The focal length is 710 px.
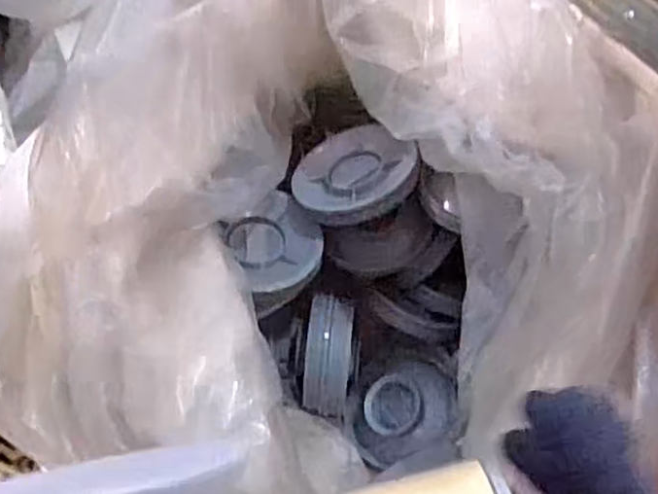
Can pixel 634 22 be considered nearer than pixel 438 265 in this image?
Yes

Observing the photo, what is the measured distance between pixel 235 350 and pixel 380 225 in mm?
242

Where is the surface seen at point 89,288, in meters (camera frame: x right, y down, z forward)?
(-0.190, 0.033, 0.573)

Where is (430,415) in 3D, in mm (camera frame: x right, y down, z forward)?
(113, 188, 795)

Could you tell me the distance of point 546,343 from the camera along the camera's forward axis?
0.57 m

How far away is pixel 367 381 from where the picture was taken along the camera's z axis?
860mm

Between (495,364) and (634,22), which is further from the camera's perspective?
(495,364)

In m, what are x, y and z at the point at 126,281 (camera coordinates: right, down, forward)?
(-0.169, 0.029, 0.604)

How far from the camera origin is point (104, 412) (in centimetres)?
55.0

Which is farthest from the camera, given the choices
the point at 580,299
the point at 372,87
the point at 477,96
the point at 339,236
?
the point at 339,236

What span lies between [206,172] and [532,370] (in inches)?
13.73

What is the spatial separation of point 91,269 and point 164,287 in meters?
0.07

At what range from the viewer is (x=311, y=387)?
78.8 centimetres

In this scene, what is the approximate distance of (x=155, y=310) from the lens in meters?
0.61

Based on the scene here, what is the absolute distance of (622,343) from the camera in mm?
568

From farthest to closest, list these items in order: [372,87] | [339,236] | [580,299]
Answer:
[339,236]
[372,87]
[580,299]

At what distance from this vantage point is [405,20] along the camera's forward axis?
65.4 cm

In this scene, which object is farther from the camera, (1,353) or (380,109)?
(380,109)

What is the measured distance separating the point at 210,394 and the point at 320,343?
0.699 feet

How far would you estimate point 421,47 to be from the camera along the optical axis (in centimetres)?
66.4

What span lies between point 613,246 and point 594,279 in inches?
1.22

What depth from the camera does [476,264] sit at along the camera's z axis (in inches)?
25.57

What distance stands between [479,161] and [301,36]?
0.940 ft
